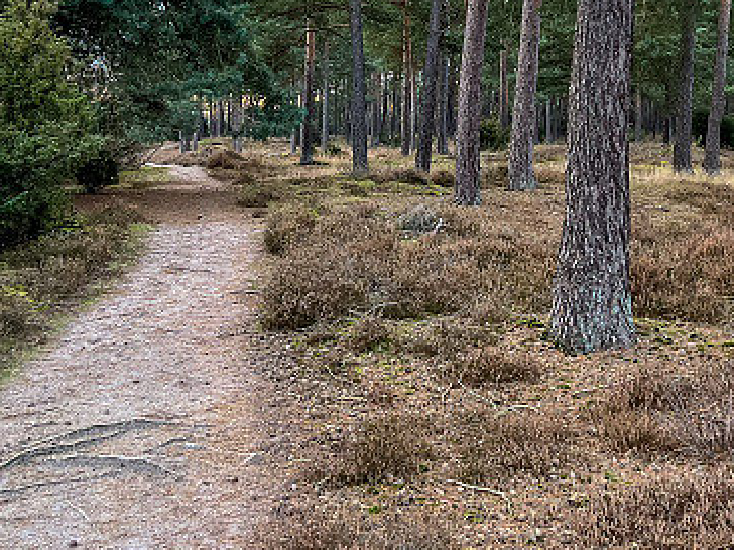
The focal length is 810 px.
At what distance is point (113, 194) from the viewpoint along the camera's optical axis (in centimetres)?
1912

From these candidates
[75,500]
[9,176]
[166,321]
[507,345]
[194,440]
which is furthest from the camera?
[9,176]

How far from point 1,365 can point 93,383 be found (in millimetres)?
973

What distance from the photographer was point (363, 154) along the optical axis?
25.0 m

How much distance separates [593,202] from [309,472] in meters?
3.22

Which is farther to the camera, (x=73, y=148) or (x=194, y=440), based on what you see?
(x=73, y=148)

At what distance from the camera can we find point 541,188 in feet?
63.2

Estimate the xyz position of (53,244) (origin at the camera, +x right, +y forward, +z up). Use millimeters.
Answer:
(-4133, 11050, 453)

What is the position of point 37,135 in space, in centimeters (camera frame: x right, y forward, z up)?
(-428, 1066, 185)

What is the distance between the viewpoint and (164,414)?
603 centimetres

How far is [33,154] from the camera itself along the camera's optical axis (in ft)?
34.8

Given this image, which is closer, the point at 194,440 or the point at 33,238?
the point at 194,440

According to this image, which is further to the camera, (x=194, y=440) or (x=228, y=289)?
(x=228, y=289)

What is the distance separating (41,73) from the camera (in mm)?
11681

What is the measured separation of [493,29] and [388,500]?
26.6 m

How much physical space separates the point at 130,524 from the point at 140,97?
16.5 meters

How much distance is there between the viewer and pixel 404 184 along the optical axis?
19841 millimetres

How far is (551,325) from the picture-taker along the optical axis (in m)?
6.96

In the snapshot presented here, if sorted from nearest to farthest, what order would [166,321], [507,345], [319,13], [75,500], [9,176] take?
1. [75,500]
2. [507,345]
3. [166,321]
4. [9,176]
5. [319,13]

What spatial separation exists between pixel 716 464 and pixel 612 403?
2.99 feet

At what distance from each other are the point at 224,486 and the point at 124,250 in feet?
26.3

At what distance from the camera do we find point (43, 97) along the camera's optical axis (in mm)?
11650

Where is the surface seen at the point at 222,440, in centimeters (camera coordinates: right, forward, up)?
(-92, 556, -104)
